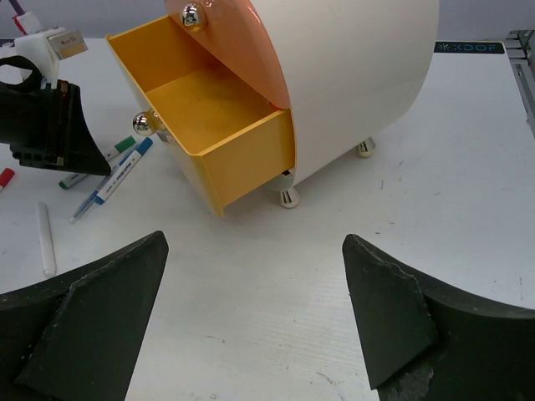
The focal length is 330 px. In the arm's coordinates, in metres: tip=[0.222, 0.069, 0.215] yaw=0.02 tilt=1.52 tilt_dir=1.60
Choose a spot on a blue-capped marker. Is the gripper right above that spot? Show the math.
Blue-capped marker: at (132, 158)
Where the gripper would land: (288, 347)
Error right in the picture ≈ -0.216 m
Error up in the picture ≈ 0.257 m
Picture right, in the arm's axes = (cos(yaw), sin(yaw)) = (cos(0.02), sin(0.02)) = (1.000, 0.020)
Picture up, in the arm's axes = (-sin(yaw), cos(yaw)) = (-0.020, 1.000)
Move = error right × picture right + error up × picture up = -0.216 × (1.000, 0.020) + 0.257 × (-0.020, 1.000) = (-0.221, 0.253) m
Target = tip + move = (0.222, 0.069) + (-0.221, 0.253) = (0.001, 0.322) m
Distance to move = √((-0.221)² + 0.253²) = 0.336 m
Lined up (within 0.02 m)? 0.336 ≥ 0.02, so no
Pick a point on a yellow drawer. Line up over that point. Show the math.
Yellow drawer: at (235, 139)
Where the gripper would land: (288, 347)
Error right in the picture ≈ -0.022 m
Error up in the picture ≈ 0.104 m
Picture right, in the arm's axes = (cos(yaw), sin(yaw)) = (cos(0.02), sin(0.02)) = (1.000, 0.020)
Picture up, in the arm's axes = (-sin(yaw), cos(yaw)) = (-0.020, 1.000)
Move = error right × picture right + error up × picture up = -0.022 × (1.000, 0.020) + 0.104 × (-0.020, 1.000) = (-0.024, 0.104) m
Target = tip + move = (0.222, 0.069) + (-0.024, 0.104) = (0.198, 0.173) m
Distance to move = √((-0.024)² + 0.104²) = 0.107 m
Lined up before the move (within 0.02 m)? 0.107 ≥ 0.02, so no
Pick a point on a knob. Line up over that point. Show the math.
Knob: at (194, 14)
Where the gripper would land: (288, 347)
Error right in the picture ≈ -0.052 m
Error up in the picture ≈ 0.203 m
Picture right, in the arm's axes = (cos(yaw), sin(yaw)) = (cos(0.02), sin(0.02)) = (1.000, 0.020)
Picture up, in the arm's axes = (-sin(yaw), cos(yaw)) = (-0.020, 1.000)
Move = error right × picture right + error up × picture up = -0.052 × (1.000, 0.020) + 0.203 × (-0.020, 1.000) = (-0.056, 0.202) m
Target = tip + move = (0.222, 0.069) + (-0.056, 0.202) = (0.166, 0.271) m
Distance to move = √((-0.056)² + 0.202²) = 0.210 m
Lined up before the move (within 0.02 m)? 0.210 ≥ 0.02, so no
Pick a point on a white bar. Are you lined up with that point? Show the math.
White bar: at (45, 237)
Where the gripper would land: (288, 347)
Error right in the picture ≈ -0.310 m
Error up in the picture ≈ 0.137 m
Picture right, in the arm's axes = (cos(yaw), sin(yaw)) = (cos(0.02), sin(0.02)) = (1.000, 0.020)
Picture up, in the arm's axes = (-sin(yaw), cos(yaw)) = (-0.020, 1.000)
Move = error right × picture right + error up × picture up = -0.310 × (1.000, 0.020) + 0.137 × (-0.020, 1.000) = (-0.313, 0.131) m
Target = tip + move = (0.222, 0.069) + (-0.313, 0.131) = (-0.091, 0.200) m
Distance to move = √((-0.313)² + 0.131²) = 0.339 m
Lined up (within 0.02 m)? 0.339 ≥ 0.02, so no
